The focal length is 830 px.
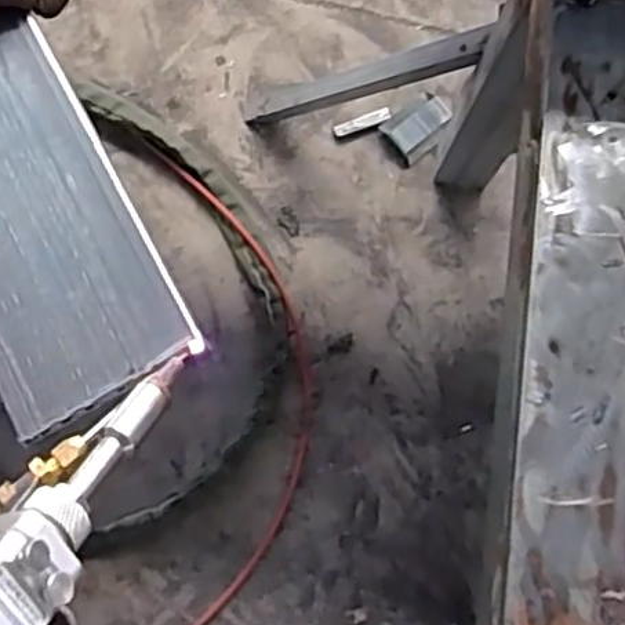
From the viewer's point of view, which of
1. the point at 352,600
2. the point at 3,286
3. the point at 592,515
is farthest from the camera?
the point at 352,600

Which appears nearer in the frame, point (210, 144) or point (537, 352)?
point (537, 352)

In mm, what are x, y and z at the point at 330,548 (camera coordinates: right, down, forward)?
(22, 314, 1196)

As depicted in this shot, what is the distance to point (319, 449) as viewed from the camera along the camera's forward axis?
120.9cm

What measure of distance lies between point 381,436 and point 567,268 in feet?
2.118

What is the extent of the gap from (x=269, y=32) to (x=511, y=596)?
95.6 cm

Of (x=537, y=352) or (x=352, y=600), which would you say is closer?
(x=537, y=352)

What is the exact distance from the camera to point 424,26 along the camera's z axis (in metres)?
1.287

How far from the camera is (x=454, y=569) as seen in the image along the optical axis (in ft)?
3.910

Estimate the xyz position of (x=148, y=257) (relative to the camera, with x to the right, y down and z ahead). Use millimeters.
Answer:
(-84, -28, 419)

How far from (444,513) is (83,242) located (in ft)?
2.940

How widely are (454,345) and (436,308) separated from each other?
5.8cm

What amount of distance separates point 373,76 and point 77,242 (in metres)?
0.730

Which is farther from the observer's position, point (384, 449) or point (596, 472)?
point (384, 449)

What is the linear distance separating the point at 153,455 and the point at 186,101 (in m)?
0.533

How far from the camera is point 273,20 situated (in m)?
1.284

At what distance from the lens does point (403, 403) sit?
4.001ft

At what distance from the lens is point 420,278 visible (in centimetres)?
123.9

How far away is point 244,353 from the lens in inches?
47.97

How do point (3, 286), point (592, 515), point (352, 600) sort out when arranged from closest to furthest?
point (3, 286) → point (592, 515) → point (352, 600)

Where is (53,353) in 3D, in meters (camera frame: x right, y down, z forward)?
(-0.128, 0.020, 0.407)

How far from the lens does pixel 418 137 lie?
1.254 metres

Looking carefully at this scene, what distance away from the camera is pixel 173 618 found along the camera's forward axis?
3.848ft
